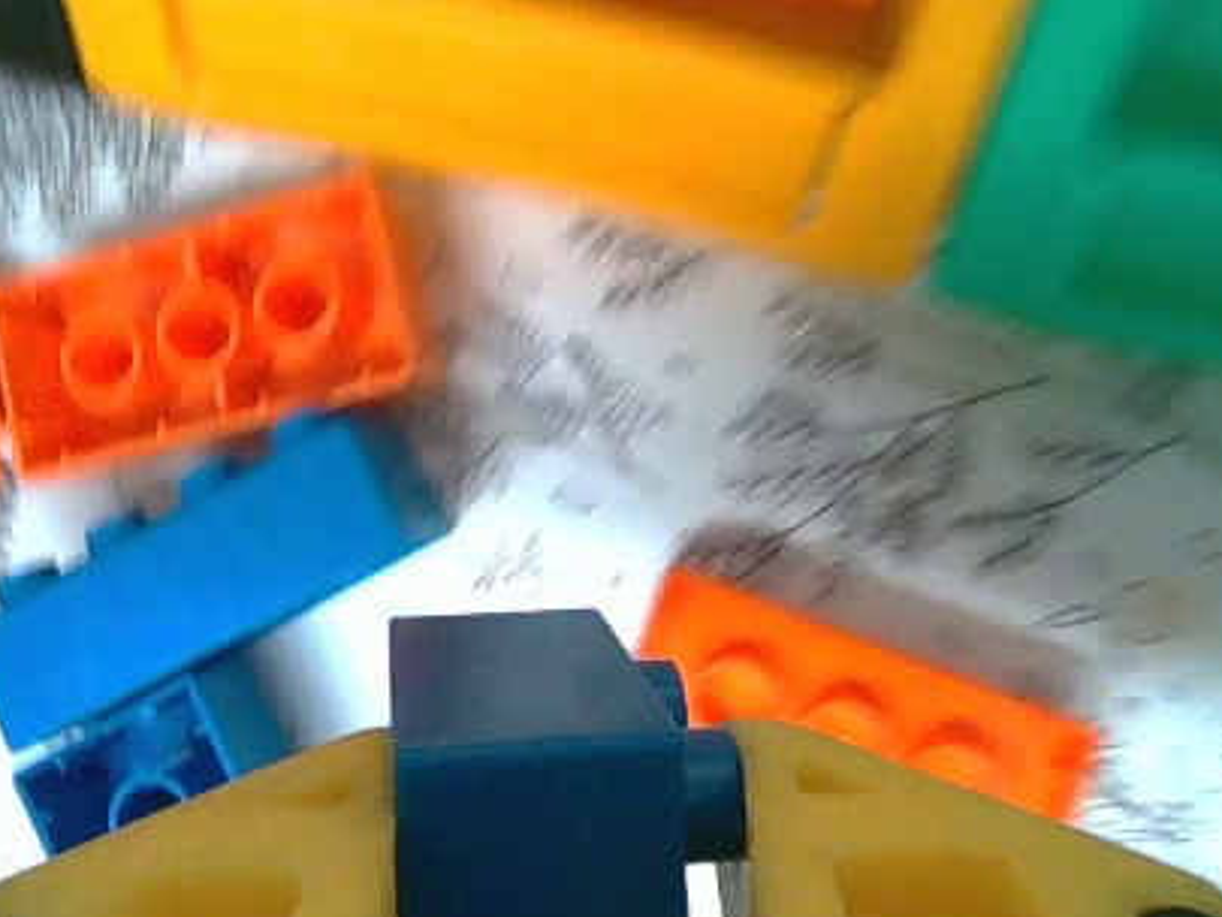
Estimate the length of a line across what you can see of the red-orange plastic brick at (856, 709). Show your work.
Real span ~ 6.4 cm
Edges: (646, 628), (1079, 796)
Apparent span = sqrt((1079 - 646)**2 + (796 - 628)**2) = 464 px
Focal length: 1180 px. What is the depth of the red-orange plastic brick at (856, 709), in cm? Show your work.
Depth = focal length * real span / apparent span = 1180 * 6.4 / 464 = 16.3 cm
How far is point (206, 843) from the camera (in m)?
0.072
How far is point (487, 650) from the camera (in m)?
0.099
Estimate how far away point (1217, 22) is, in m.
0.178
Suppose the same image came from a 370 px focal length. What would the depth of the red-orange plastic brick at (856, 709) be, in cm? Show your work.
Depth = focal length * real span / apparent span = 370 * 6.4 / 464 = 5.1 cm
